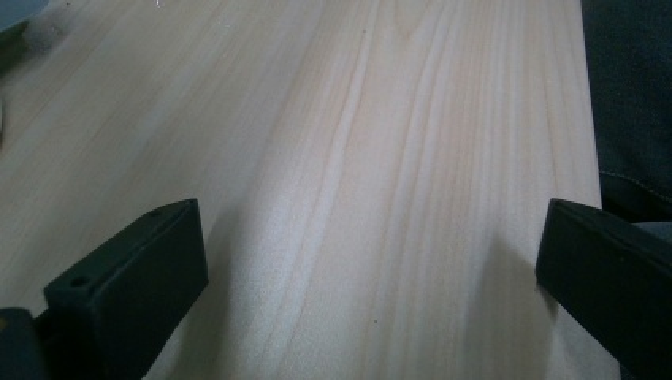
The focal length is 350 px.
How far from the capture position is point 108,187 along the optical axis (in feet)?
0.361

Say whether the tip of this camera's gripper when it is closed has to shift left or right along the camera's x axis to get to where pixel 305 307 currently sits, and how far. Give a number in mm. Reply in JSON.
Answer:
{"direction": "left", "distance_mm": 18}

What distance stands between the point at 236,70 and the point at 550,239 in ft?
0.391

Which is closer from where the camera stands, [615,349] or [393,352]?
[615,349]

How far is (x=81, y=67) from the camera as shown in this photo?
5.25 inches

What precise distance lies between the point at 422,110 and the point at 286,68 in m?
0.055

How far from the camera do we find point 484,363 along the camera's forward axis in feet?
0.292

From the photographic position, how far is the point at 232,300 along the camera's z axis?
0.095 metres

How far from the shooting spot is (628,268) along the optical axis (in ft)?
0.210

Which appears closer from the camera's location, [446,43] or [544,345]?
[544,345]

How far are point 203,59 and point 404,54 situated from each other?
0.265ft

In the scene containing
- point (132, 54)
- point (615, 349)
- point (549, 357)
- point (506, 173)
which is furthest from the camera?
point (132, 54)

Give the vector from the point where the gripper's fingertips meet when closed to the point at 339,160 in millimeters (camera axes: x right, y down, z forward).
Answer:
(-8, -17, 3)

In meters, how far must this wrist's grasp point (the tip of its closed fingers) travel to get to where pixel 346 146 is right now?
0.024

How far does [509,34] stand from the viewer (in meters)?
0.146

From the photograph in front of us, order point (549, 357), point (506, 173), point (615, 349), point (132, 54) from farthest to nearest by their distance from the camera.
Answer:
1. point (132, 54)
2. point (506, 173)
3. point (549, 357)
4. point (615, 349)

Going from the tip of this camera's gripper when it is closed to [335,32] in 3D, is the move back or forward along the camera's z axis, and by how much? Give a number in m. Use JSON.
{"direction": "forward", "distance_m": 0.031}

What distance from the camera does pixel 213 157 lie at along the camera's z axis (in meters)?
0.116

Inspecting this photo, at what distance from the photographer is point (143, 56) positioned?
13.6 cm

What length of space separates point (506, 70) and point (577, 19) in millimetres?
50

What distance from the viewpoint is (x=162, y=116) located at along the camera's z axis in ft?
0.404

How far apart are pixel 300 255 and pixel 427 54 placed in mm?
96

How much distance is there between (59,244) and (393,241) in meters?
0.100

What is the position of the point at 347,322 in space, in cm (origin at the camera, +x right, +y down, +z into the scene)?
(0.3, 3.6, 9.3)

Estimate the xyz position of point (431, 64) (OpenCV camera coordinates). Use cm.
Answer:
(3.8, -5.0, 13.7)

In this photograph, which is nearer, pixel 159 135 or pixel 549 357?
pixel 549 357

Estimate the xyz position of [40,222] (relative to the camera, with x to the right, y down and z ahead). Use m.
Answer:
(-0.091, 0.010, 0.104)
